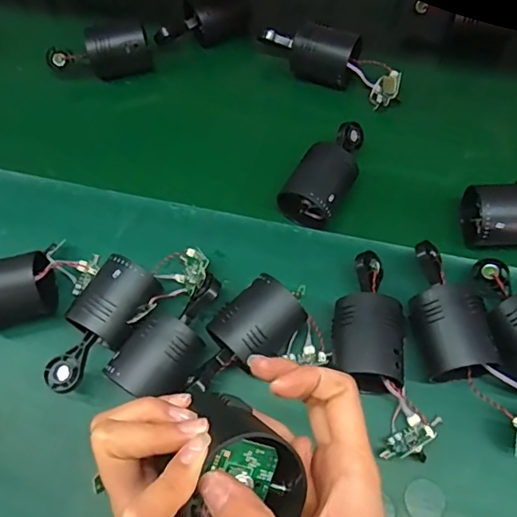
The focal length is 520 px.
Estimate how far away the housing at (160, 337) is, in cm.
42.3
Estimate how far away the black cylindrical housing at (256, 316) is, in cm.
42.3
